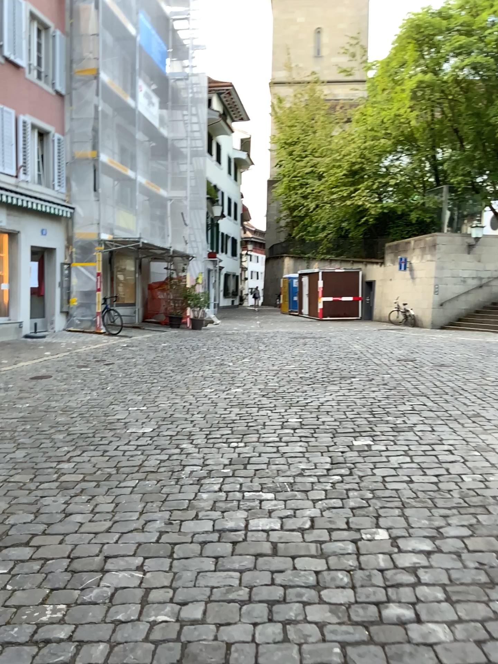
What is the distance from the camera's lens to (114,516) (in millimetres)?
3059

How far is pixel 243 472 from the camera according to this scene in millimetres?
3713

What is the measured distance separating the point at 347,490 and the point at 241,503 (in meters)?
0.66

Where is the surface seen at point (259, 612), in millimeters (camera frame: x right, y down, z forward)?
(36, 1104, 2158)

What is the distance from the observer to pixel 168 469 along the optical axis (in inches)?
149

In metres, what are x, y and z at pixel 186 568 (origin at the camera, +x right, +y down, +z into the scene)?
(-0.29, 1.08, 2.49)

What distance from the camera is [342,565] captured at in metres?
2.48

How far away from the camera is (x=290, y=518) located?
2.97 meters

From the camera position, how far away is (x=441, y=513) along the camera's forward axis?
2.96m

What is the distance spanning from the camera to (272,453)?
4.11m

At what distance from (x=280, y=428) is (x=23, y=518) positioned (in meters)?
2.32

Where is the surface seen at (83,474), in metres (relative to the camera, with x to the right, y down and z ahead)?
(-1.13, 0.98, 3.74)

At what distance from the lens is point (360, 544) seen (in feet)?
8.73

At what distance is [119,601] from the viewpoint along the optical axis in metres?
2.25

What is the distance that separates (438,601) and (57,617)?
1.51 m
